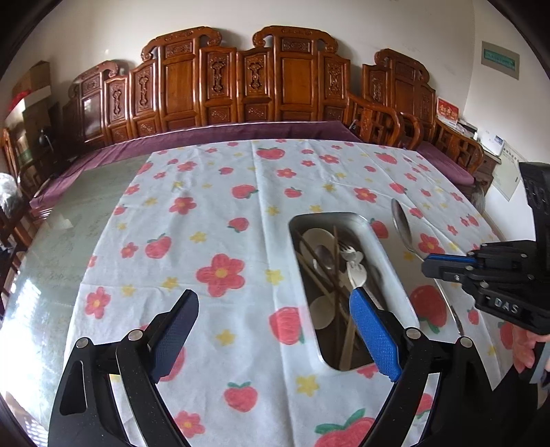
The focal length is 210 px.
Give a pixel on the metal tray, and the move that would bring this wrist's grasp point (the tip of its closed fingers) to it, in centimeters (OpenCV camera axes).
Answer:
[375,252], offset (14.0, -0.9, 13.8)

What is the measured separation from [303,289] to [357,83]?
57.32 inches

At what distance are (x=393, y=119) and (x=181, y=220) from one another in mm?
894

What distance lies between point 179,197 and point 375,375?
45.5 centimetres

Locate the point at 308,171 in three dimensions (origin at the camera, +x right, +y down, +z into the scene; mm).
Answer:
(82, -150, 488)

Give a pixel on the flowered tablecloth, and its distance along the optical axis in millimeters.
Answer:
(219, 220), 360 millimeters

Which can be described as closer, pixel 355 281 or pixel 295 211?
pixel 355 281

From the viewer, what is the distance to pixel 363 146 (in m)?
0.643

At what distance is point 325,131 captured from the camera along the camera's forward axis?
3.331 feet

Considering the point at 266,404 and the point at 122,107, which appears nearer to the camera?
the point at 266,404

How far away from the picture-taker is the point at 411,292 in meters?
0.265

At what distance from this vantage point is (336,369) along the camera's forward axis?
15.3 centimetres

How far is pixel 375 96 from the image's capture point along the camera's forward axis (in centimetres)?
108.1

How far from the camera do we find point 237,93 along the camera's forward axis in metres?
1.015

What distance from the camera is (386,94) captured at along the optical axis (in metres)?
1.064

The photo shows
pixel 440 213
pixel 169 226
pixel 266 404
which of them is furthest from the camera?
pixel 440 213

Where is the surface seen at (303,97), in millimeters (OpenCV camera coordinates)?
(172, -818, 1072)

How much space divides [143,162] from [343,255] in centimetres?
61.6

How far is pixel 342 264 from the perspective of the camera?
0.281m
